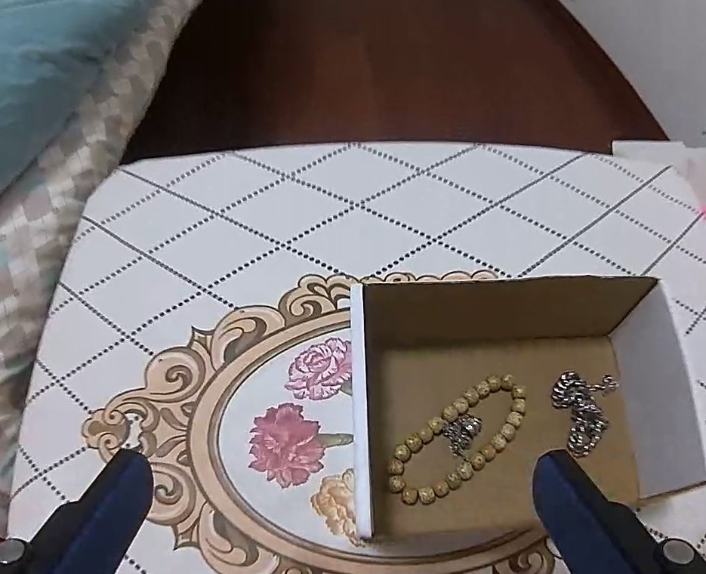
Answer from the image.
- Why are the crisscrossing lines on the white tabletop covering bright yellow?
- They aren't bright yellow; the crisscrossing lines are dark grey.
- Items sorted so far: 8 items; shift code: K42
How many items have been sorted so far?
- So far, 8 items have been sorted.
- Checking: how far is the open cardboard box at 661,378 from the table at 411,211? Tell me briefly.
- Straight-line distance, the open cardboard box at 661,378 to the table at 411,211: 20.7 centimeters.
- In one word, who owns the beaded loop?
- Unknown
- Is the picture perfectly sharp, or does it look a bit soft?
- The picture looks a bit soft, with fine details slightly blurred.
